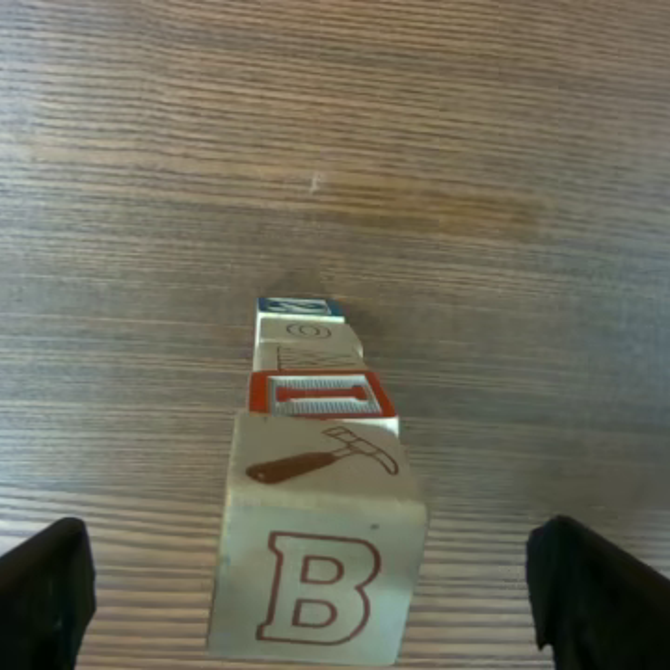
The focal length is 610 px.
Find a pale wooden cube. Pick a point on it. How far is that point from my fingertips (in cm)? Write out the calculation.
Where the fingertips would meet: pixel (315, 550), depth ≈ 9.5 cm
Pale wooden cube: pixel (326, 510), depth ≈ 8.8 cm
Forward = object depth − fingertip depth = 8.8 − 9.5 = -0.7 cm
Right of the fingertips ≈ 0.2 cm
Down from the fingertips ≈ -0.8 cm
Distance = √(forward² + right² + down²) = √((-0.7)² + 0.2² + (-0.8)²) = 1.1 cm
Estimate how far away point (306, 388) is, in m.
0.131
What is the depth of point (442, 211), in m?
0.227
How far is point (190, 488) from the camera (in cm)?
24.8
